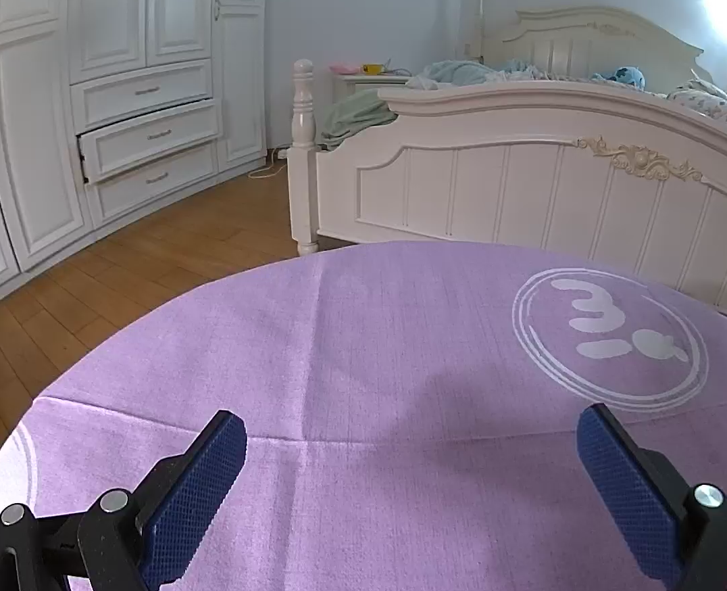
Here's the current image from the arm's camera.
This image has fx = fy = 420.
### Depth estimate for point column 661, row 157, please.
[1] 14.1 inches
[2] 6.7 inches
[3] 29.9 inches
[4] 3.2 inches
3

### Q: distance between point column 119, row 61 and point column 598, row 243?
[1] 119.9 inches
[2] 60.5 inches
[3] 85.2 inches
3

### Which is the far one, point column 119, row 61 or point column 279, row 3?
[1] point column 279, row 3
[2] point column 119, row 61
1

